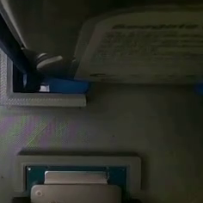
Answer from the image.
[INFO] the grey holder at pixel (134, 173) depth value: 159mm
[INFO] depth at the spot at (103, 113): 166mm
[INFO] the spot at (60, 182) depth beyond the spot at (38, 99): 25mm
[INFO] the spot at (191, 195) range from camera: 172mm
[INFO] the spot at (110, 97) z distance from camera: 167mm
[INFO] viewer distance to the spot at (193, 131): 172mm
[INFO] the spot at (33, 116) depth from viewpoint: 162mm
